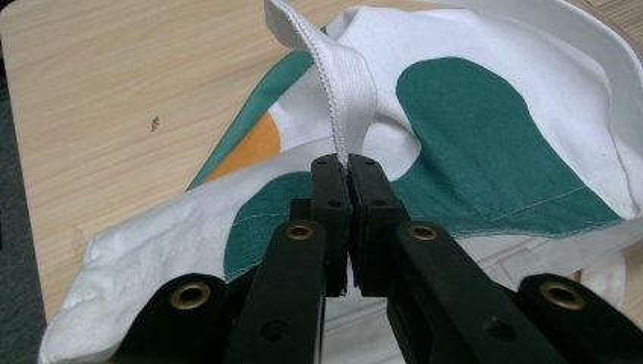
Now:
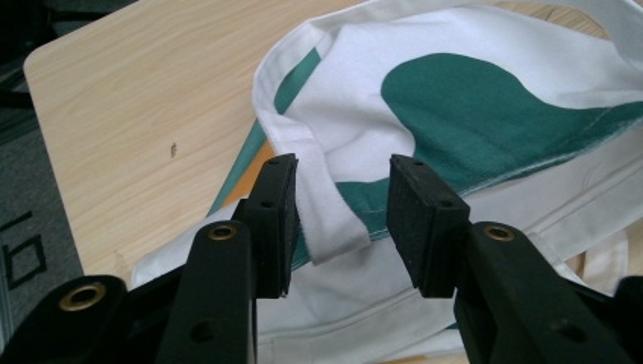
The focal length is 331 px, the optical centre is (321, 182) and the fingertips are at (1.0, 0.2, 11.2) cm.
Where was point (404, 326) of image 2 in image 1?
[387, 336]
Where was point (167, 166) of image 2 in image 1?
[146, 139]
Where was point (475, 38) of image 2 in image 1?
[493, 48]
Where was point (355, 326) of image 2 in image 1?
[336, 331]
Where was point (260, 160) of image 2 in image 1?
[247, 140]
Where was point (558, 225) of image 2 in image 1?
[551, 242]
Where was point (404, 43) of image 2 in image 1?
[422, 39]
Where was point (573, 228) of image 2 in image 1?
[566, 246]
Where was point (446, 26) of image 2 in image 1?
[466, 28]
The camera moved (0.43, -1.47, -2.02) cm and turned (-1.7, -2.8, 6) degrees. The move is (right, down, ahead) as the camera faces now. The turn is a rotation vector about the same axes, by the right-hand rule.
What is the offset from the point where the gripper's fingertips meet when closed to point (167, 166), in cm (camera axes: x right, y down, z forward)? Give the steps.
Match in image 1: (146, 139)
Lens distortion: small
Corrected for the turn = (146, 139) rotated by (1.7, 2.8, -6) degrees = (162, 148)
Shift in y = 148 - 166 = -18 px
Pixels from centre = 148 - 182 = -34 px
Depth = (focal length * move down - pixels from centre * move ahead) / shift = (331 * (-1.47) - (-34) * (-2.02)) / (-18) = (-486.57 - 68.68) / (-18) = -555.25 / (-18) = 30.8 cm
Right of the camera = (x - centre x) * depth / focal length = (167 - 321) * 30.8 / 331 = -14.3 cm
Down from the camera = (y - centre y) * depth / focal length = (166 - 182) * 30.8 / 331 = -1.5 cm
From the fingertips = (right, down, depth) - fingertips = (-14.3, -1.5, 30.8) - (1.0, 0.2, 11.2) = (-15.3, -1.7, 19.6) cm
Between the fingers? no
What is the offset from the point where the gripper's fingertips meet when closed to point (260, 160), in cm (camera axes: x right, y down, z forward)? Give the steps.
Match in image 1: (247, 140)
Lens distortion: small
Corrected for the turn = (247, 140) rotated by (1.7, 2.8, -6) degrees = (259, 138)
Shift in y = 138 - 160 = -22 px
Pixels from centre = 138 - 182 = -44 px
Depth = (focal length * move down - pixels from centre * move ahead) / shift = (331 * (-1.47) - (-44) * (-2.02)) / (-22) = (-486.57 - 88.88) / (-22) = -575.45 / (-22) = 26.2 cm
Right of the camera = (x - centre x) * depth / focal length = (260 - 321) * 26.2 / 331 = -4.8 cm
Down from the camera = (y - centre y) * depth / focal length = (160 - 182) * 26.2 / 331 = -1.7 cm
From the fingertips = (right, down, depth) - fingertips = (-4.8, -1.7, 26.2) - (1.0, 0.2, 11.2) = (-5.8, -1.9, 15.0) cm
Between the fingers? no
